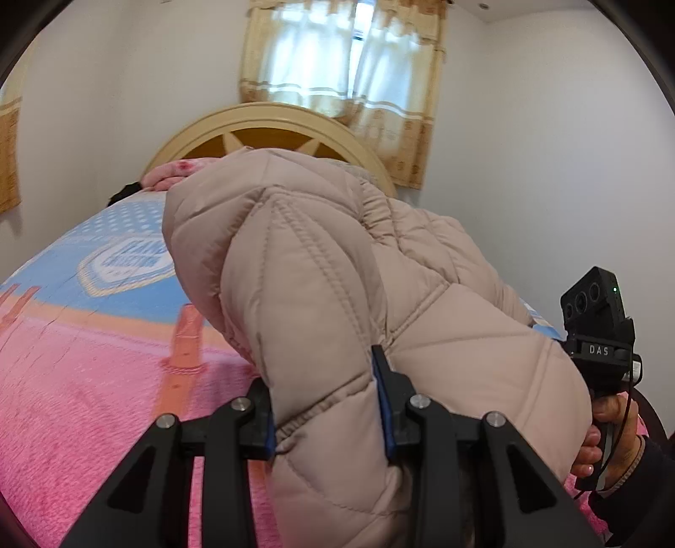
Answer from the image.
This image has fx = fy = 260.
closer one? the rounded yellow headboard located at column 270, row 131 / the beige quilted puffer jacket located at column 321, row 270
the beige quilted puffer jacket
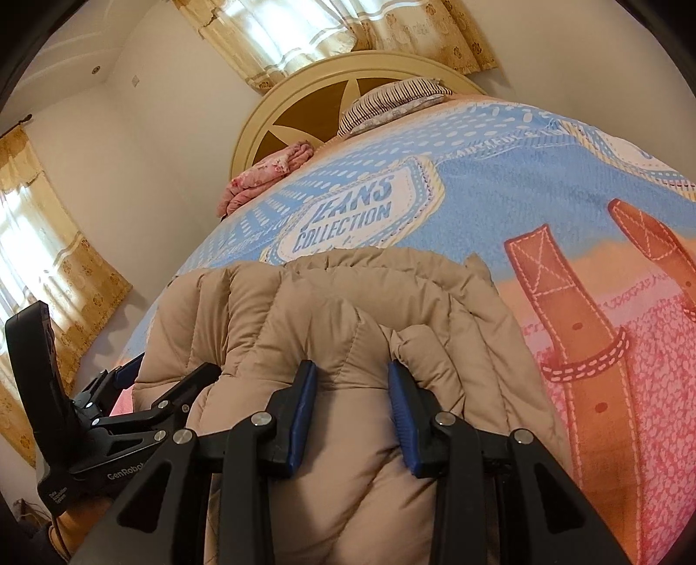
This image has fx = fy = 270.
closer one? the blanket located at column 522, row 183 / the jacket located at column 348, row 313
the jacket
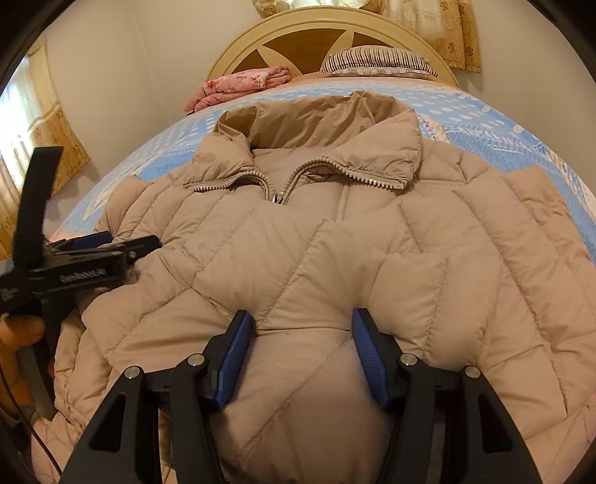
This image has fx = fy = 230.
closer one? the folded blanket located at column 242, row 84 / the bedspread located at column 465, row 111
the bedspread
